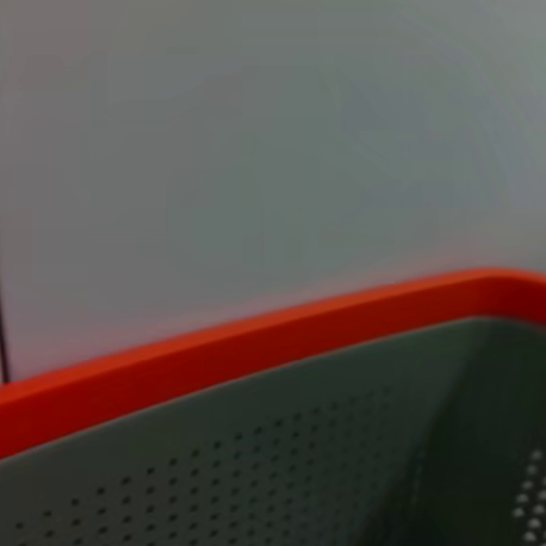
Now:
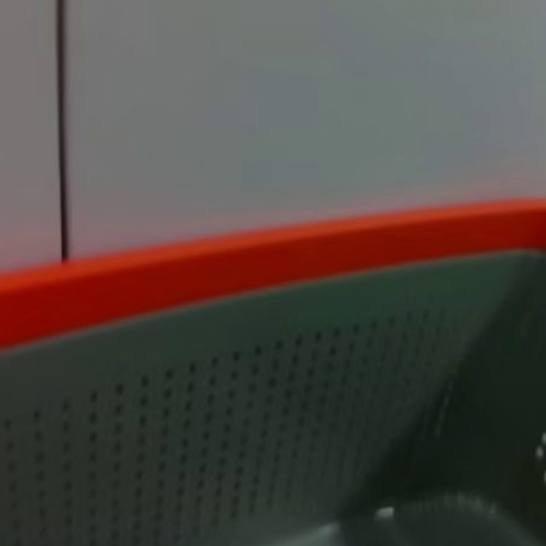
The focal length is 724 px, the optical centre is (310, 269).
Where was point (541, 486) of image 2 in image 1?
[522, 545]
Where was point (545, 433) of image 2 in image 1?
[521, 493]
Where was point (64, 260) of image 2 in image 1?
[8, 383]
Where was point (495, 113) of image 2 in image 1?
[433, 188]
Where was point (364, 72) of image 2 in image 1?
[296, 166]
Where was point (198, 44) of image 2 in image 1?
[125, 162]
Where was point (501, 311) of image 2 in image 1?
[463, 376]
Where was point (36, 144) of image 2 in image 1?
out of view
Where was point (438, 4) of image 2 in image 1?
[361, 95]
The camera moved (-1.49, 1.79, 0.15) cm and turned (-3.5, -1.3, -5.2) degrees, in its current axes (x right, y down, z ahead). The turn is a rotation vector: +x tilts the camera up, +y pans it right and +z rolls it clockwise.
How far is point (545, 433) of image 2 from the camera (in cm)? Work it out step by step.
In image 1: (521, 493)
Lens distortion: small
With the camera's turn undone = (521, 493) rotated by (3.5, 1.3, 5.2) degrees = (516, 465)
Disparity in y = 465 − 433 = 32 px
Pixels from centre = 465 − 269 = 196 px
Depth = (focal length × move down − pixels from centre × move ahead) / disparity = (724 × 1.79 − 196 × 0.15) / 32 = (1295.96 − 29.4) / 32 = 1266.56 / 32 = 39.6 cm
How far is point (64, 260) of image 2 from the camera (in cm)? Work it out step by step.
In image 1: (8, 383)
Lens distortion: small
With the camera's turn undone = (8, 383) rotated by (3.5, 1.3, 5.2) degrees = (22, 311)
Disparity in y = 311 − 260 = 51 px
Pixels from centre = 311 − 269 = 42 px
Depth = (focal length × move down − pixels from centre × move ahead) / disparity = (724 × 1.79 − 42 × 0.15) / 51 = (1295.96 − 6.3) / 51 = 1289.66 / 51 = 25.3 cm
